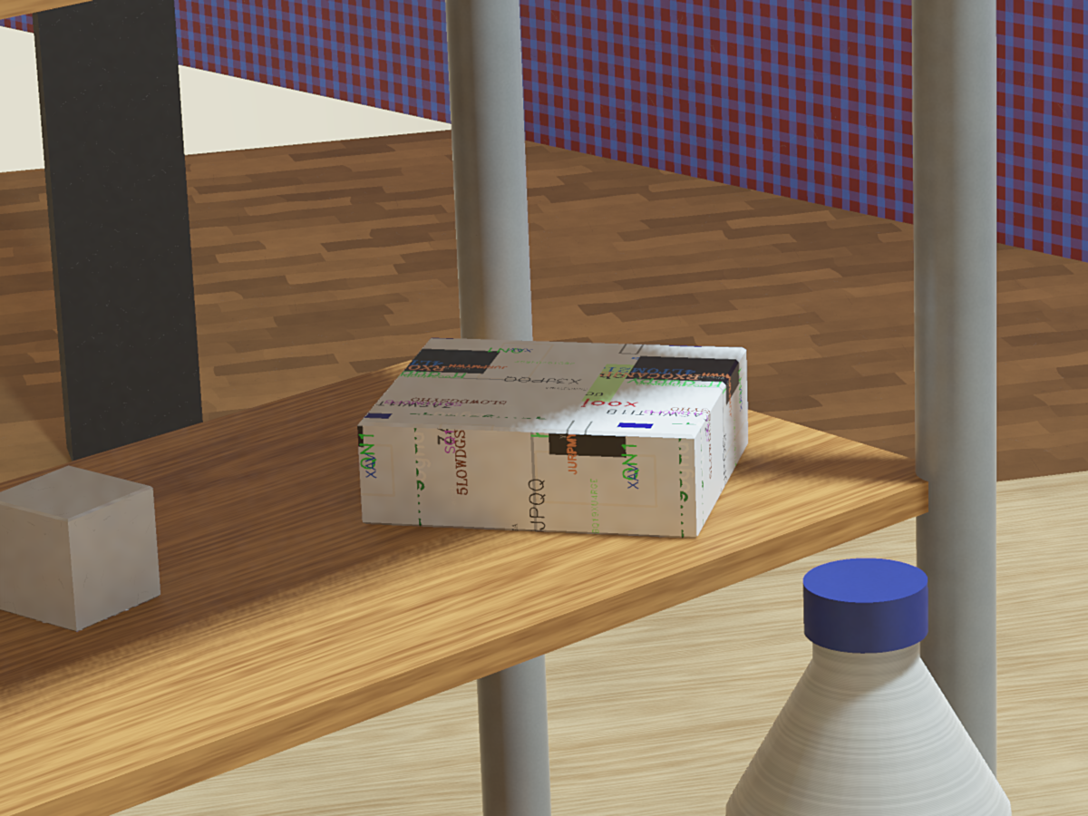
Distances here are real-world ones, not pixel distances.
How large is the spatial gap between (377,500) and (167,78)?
323.0 centimetres

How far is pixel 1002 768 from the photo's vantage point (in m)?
1.32

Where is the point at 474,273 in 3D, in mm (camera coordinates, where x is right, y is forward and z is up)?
(-20, 1149, 40)

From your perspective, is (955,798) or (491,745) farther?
(491,745)

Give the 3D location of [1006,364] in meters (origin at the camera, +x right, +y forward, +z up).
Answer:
(0.538, 4.531, 0.051)

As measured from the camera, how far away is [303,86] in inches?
233.62

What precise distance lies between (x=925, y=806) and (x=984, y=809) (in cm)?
1.9

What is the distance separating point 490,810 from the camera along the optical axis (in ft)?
3.95

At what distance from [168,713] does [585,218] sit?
14.156 ft

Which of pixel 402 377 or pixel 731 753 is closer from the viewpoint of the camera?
pixel 402 377

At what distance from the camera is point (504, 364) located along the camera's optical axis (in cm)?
104.3

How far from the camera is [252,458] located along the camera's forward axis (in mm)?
1064

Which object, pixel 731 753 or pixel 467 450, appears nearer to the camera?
pixel 467 450

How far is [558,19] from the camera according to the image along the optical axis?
18.030ft

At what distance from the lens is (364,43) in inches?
228.61

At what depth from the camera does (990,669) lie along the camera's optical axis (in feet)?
3.42

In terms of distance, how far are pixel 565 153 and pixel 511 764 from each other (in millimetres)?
4356
